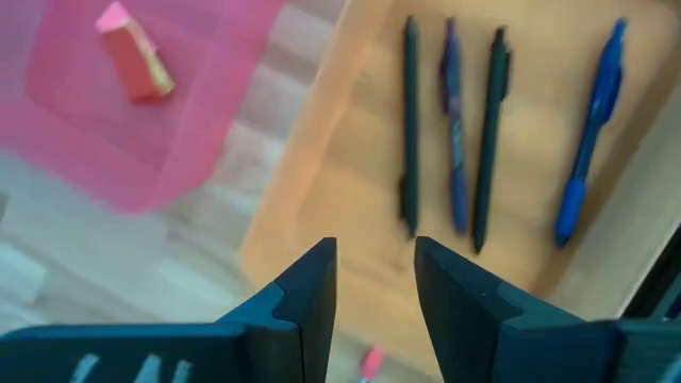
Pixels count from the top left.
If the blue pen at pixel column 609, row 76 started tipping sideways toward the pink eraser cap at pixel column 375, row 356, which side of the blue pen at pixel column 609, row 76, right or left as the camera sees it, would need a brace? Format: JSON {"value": "left"}
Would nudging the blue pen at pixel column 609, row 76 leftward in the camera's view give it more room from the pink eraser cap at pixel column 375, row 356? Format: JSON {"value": "no"}
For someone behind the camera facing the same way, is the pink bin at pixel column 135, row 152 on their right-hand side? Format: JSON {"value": "no"}
